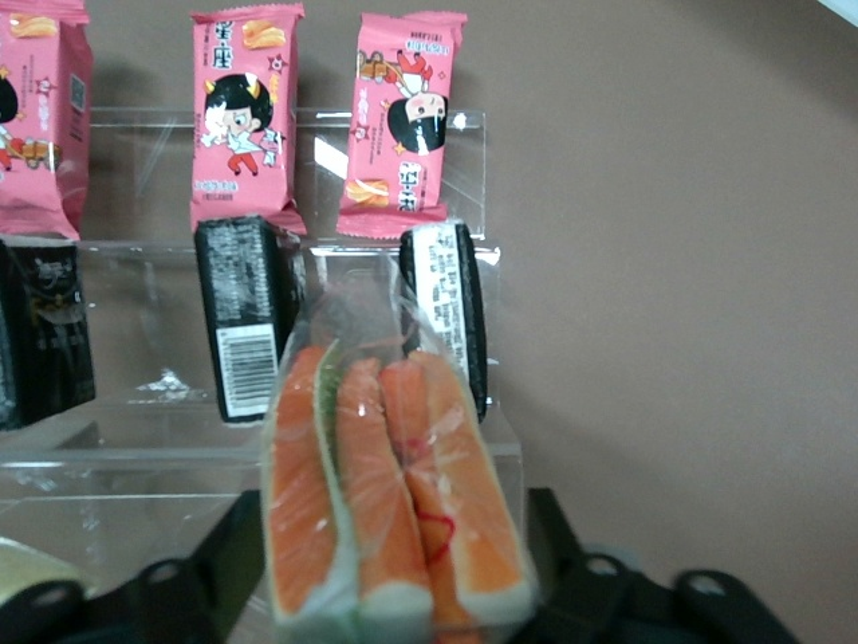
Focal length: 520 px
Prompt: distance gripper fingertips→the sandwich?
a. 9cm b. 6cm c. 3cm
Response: b

